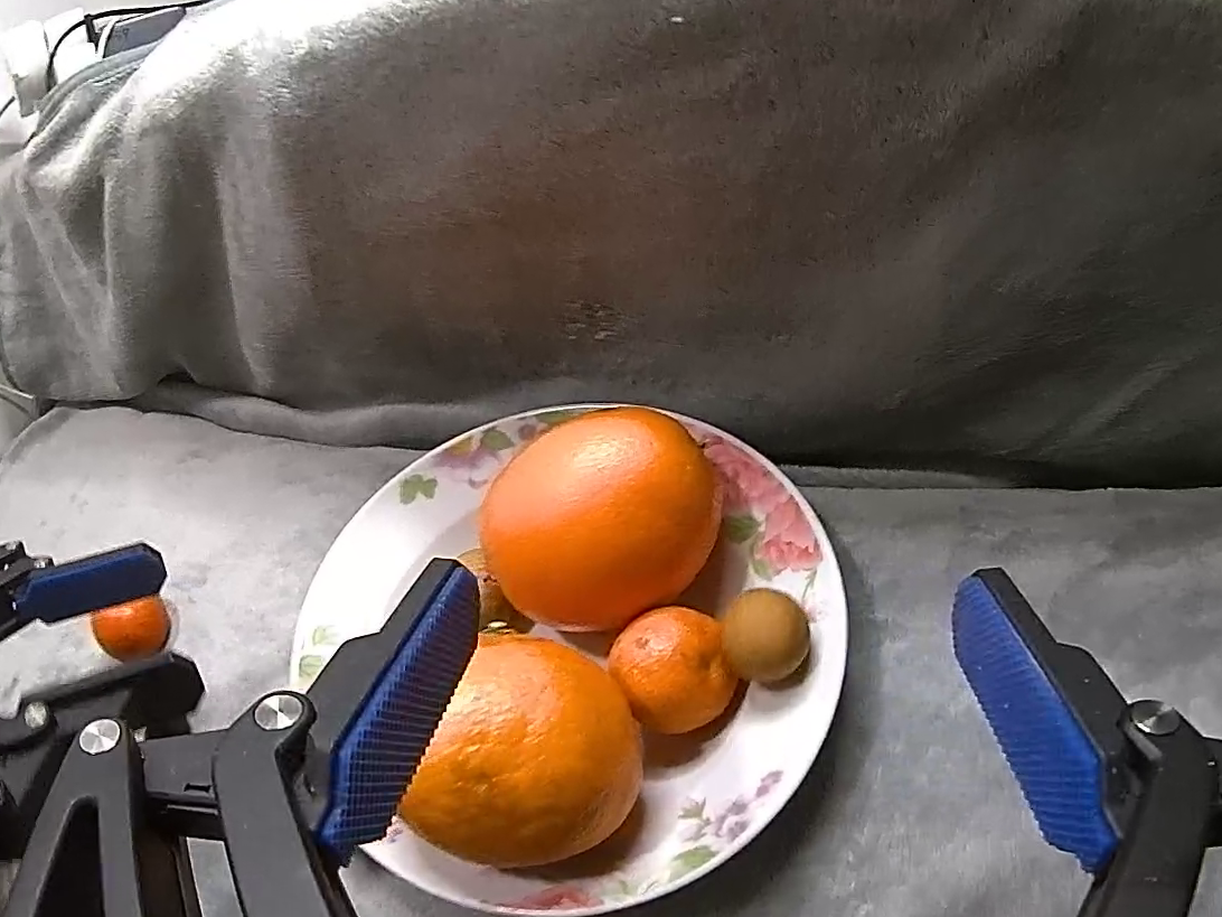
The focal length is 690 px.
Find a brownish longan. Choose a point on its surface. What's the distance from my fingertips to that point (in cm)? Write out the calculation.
Where the fingertips would meet: pixel (717, 578), depth ≈ 12.9 cm
Brownish longan: pixel (767, 634), depth ≈ 17.0 cm
Forward = object depth − fingertip depth = 17.0 − 12.9 = 4.1 cm
Right of the fingertips ≈ 1.3 cm
Down from the fingertips ≈ 2.7 cm
Straight-line distance = √(forward² + right² + down²) = √(4.1² + 1.3² + 2.7²) = 5.1 cm
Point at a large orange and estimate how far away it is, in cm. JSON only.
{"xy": [600, 516], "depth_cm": 18.1}
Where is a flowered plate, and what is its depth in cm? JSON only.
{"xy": [785, 756], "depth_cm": 15.8}
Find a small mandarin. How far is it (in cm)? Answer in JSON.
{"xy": [673, 667], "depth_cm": 17.1}
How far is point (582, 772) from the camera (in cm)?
13.1
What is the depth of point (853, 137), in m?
0.17
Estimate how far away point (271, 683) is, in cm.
20.8
